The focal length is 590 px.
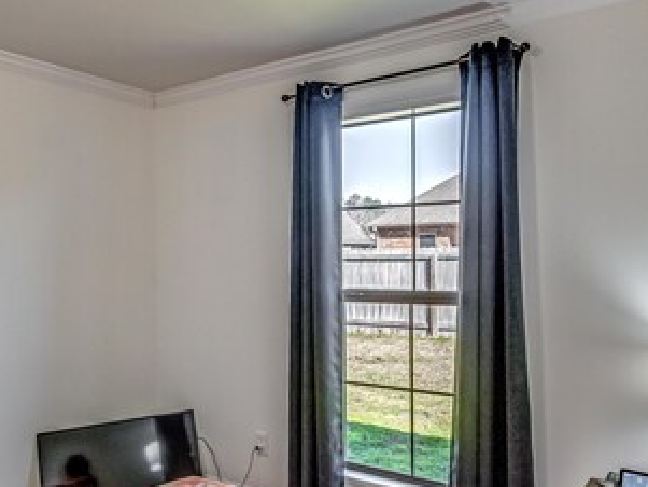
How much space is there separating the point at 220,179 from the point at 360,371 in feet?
4.47

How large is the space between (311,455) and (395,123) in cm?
170

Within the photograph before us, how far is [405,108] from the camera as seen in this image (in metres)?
2.92

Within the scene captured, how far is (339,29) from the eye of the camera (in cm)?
277

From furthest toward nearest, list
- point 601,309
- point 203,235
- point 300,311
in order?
point 203,235, point 300,311, point 601,309

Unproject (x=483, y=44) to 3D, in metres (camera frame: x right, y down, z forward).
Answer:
(0.64, -0.82, 2.61)

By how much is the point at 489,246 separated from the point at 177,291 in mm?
1946

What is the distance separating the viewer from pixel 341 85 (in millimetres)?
3035

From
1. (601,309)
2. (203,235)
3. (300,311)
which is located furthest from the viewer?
(203,235)

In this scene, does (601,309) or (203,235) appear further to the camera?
(203,235)

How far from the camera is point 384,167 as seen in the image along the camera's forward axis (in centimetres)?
304

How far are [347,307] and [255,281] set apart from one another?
0.56 meters

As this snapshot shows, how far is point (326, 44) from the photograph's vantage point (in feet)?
9.70

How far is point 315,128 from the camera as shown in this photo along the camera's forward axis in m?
3.00

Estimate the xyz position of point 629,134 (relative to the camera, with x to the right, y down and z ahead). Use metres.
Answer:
(1.13, -0.40, 2.40)

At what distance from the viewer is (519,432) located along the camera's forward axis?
2.40 m

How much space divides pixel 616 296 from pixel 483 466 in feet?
2.78

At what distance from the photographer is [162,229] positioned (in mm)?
3660

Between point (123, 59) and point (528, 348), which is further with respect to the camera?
point (123, 59)

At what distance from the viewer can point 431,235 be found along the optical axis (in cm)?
290

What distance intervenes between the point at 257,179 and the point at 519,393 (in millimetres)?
1753

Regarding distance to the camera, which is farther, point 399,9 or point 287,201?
point 287,201

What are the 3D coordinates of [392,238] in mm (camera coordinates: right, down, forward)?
(328, -17, 2996)
